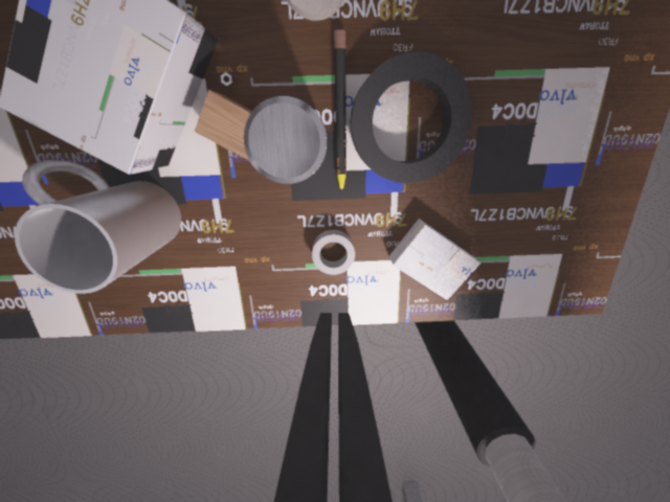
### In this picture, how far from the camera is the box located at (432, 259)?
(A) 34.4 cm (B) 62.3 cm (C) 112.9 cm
A

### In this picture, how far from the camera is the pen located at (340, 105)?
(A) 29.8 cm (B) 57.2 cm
A

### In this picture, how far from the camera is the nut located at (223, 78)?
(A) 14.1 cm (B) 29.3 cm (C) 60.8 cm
B

